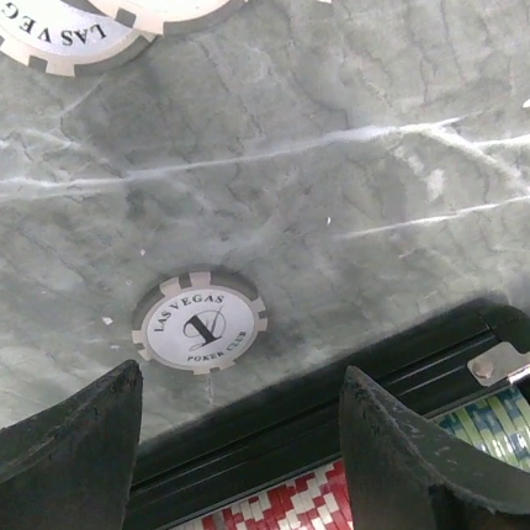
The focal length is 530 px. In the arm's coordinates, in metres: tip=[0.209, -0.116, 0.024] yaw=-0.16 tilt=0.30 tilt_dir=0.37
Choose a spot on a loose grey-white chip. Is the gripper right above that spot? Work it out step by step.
Loose grey-white chip: at (201, 322)
Spot straight below the gripper: (226, 317)
Gap right in the image ~ -0.008 m
Gap up in the image ~ 0.000 m
Image right, in the arm's axes = (cos(yaw), sin(yaw)) = (cos(-0.16), sin(-0.16)) = (0.987, -0.159)
Image up, in the arm's axes = (-sin(yaw), cos(yaw)) = (0.159, 0.987)
Move = gap right * image right + gap up * image up = -0.008 * (0.987, -0.159) + 0.000 * (0.159, 0.987) = (-0.008, 0.001) m
Target = tip + move = (0.209, -0.116) + (-0.008, 0.001) = (0.201, -0.115) m
Length of the move = sqrt((-0.008)**2 + 0.001**2) = 0.008 m
Lined up (within 0.02 m)? 0.008 < 0.02, so yes
